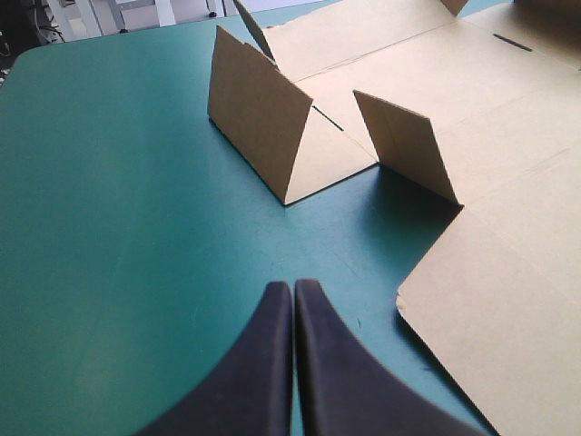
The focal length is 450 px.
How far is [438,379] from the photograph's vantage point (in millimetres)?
269

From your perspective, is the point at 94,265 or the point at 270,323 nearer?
the point at 270,323

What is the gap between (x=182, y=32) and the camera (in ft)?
2.13

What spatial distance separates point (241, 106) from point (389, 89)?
0.18 meters

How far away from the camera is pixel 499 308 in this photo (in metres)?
0.30

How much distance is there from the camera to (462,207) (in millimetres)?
368

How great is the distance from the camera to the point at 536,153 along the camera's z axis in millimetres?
411

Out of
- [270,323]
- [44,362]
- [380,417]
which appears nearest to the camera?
[380,417]

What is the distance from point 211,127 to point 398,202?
0.21 meters

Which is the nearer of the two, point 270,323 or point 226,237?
point 270,323

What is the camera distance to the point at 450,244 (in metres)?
0.34

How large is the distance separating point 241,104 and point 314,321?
0.35 metres

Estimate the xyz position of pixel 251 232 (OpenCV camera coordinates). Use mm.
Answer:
(-28, 29, 360)

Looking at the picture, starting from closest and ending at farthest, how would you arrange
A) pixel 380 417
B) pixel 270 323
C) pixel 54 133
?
1. pixel 380 417
2. pixel 270 323
3. pixel 54 133

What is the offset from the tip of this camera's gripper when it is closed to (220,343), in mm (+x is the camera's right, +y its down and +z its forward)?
(-45, 65, 172)

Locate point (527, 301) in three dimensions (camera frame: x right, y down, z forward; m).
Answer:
(0.161, 0.071, 0.304)

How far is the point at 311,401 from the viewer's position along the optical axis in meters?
0.07

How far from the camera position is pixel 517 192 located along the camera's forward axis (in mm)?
378

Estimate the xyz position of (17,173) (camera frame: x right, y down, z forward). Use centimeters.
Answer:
(-25.6, -2.1, 43.1)

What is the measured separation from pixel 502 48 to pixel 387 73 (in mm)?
153

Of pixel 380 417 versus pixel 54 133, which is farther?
pixel 54 133

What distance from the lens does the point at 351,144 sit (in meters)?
0.43

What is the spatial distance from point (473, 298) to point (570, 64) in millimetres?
366

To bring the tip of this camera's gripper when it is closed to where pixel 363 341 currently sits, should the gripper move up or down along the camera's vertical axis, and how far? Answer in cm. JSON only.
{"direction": "down", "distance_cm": 6.2}

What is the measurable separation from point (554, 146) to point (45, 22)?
87.89 inches

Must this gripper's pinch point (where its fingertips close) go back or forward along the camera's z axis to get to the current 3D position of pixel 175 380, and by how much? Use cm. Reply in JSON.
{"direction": "forward", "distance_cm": 15.6}

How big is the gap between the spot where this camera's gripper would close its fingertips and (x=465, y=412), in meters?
0.19
